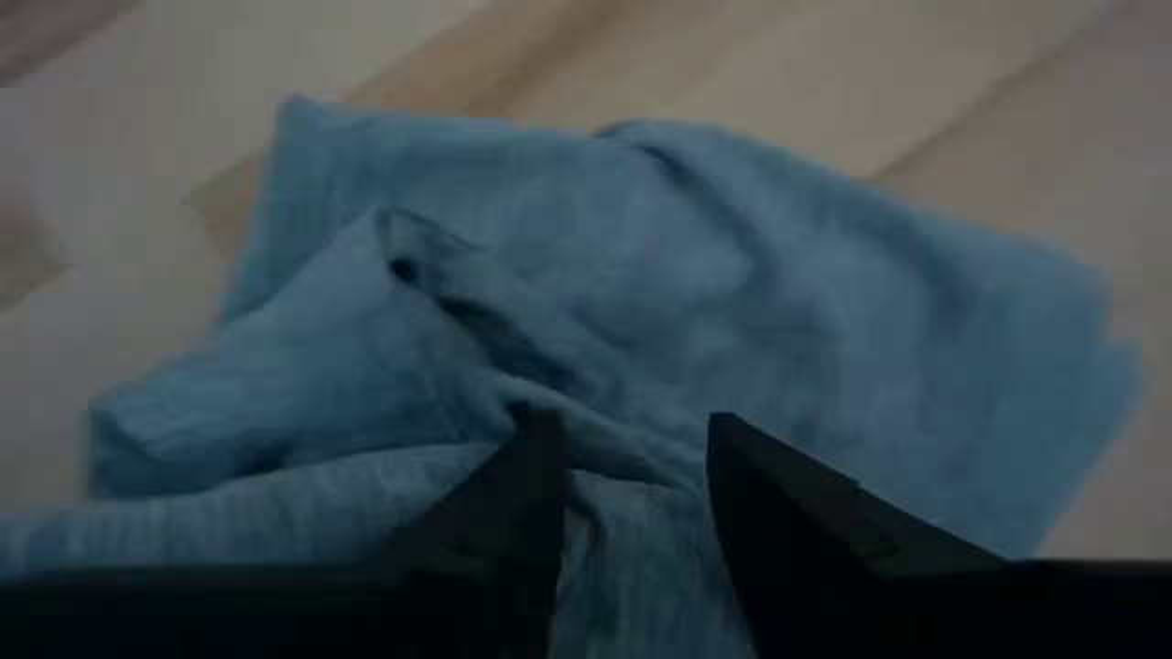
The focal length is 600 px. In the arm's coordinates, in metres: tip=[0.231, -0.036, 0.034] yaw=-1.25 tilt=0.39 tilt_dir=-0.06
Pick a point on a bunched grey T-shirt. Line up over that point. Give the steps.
Bunched grey T-shirt: at (627, 498)
Spot straight below the gripper: (632, 430)
Offset right in the picture ≈ -0.001 m
Offset up in the picture ≈ -0.015 m
Picture right, in the arm's axes = (cos(yaw), sin(yaw)) = (cos(-1.25), sin(-1.25)) = (0.315, -0.949)
Picture up, in the arm's axes = (-sin(yaw), cos(yaw)) = (0.949, 0.315)
Move = offset right * picture right + offset up * picture up = -0.001 * (0.315, -0.949) + (-0.015) * (0.949, 0.315) = (-0.015, -0.004) m
New position = tip + move = (0.231, -0.036) + (-0.015, -0.004) = (0.216, -0.040) m
Distance to move = sqrt((-0.015)^2 + (-0.004)^2) = 0.016 m
Lined up before the move (within 0.02 m)? 0.016 < 0.02, so yes
